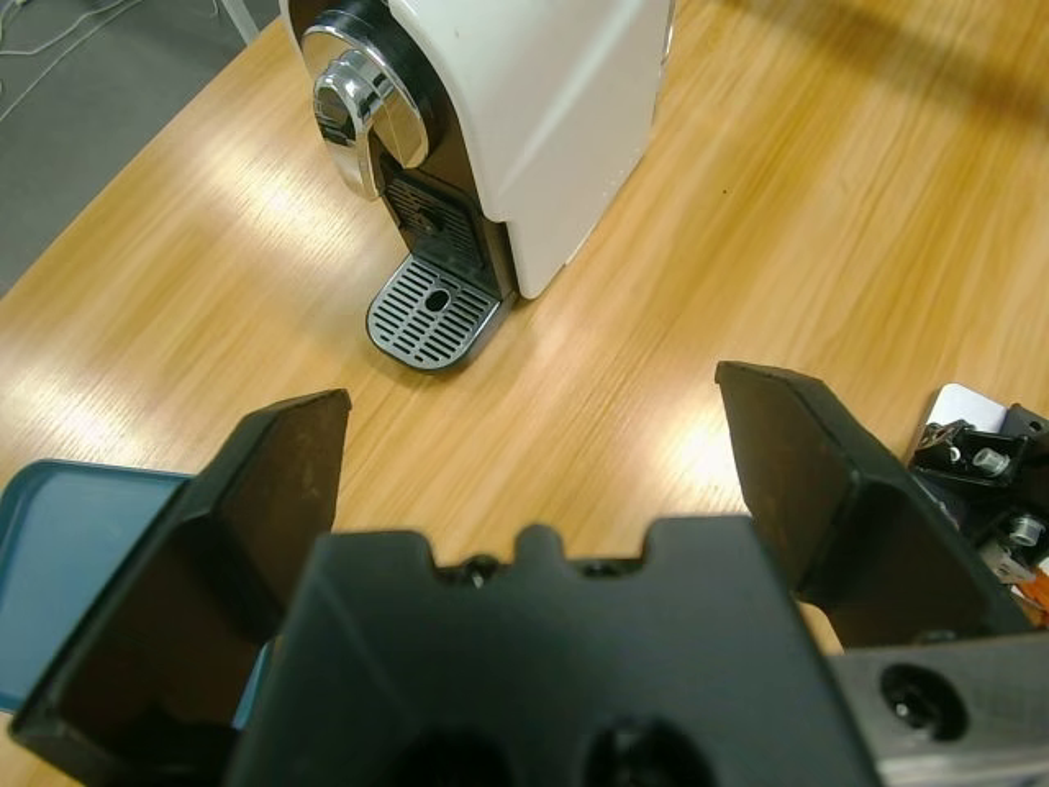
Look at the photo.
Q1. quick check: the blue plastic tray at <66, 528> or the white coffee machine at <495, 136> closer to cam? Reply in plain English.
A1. The white coffee machine is the nearer one.

